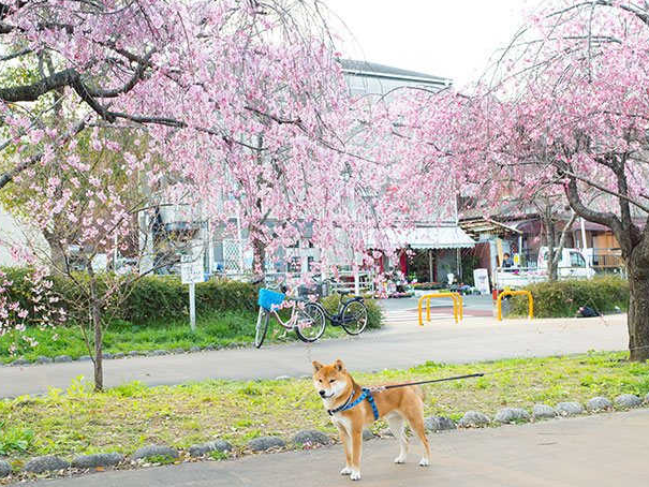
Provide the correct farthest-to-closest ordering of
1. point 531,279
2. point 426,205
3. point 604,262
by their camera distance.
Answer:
point 604,262, point 531,279, point 426,205

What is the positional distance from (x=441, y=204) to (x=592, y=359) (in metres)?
3.23

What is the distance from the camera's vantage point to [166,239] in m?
12.8

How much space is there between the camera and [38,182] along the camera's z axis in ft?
41.1

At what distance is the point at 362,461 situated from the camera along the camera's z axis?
16.8 ft

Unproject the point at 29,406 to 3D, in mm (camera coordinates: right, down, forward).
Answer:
(-2943, 1621, 6718)

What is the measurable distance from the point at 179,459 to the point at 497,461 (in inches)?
95.2

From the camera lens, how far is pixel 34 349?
1192 cm

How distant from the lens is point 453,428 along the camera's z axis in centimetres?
614

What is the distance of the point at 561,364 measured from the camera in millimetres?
9699

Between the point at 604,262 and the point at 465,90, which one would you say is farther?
the point at 604,262

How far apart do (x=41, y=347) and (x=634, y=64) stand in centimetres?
1041

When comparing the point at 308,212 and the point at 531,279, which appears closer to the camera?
the point at 308,212

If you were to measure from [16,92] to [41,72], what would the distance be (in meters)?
0.88

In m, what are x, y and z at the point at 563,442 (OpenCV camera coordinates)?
(2.00, 1.66, 5.59)

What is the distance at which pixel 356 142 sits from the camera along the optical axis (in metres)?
9.80

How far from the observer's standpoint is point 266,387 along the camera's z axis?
8.17 metres

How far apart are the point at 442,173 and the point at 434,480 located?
20.2ft

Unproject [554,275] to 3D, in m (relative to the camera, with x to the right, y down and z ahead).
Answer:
(7.63, 1.05, 22.27)

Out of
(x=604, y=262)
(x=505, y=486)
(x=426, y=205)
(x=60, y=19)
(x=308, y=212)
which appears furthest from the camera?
(x=604, y=262)

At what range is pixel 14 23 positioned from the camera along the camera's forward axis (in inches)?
206

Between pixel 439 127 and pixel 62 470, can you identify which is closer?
pixel 62 470

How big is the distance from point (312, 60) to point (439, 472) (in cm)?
359
